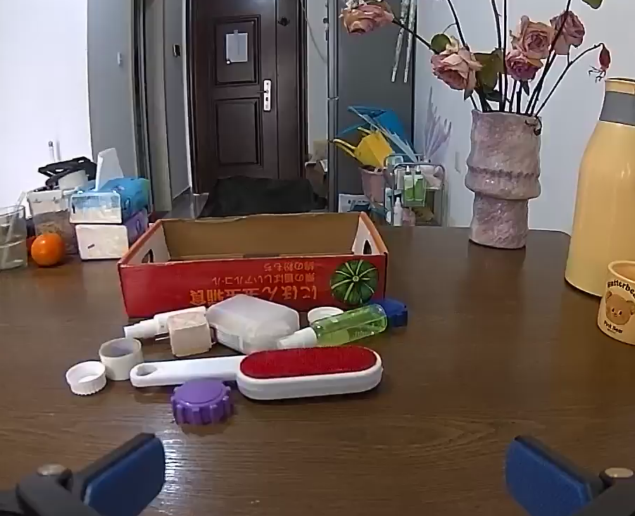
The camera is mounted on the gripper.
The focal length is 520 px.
The camera is separated from the point at (36, 216) by 89.2 centimetres.
In camera coordinates, the point at (403, 54) has a depth of 323.4 centimetres.
Ranking the point at (316, 347) and the point at (63, 501) by depth, the farther comes out as the point at (316, 347).
From where the picture was taken, the point at (579, 217) is about 69.0 centimetres away.
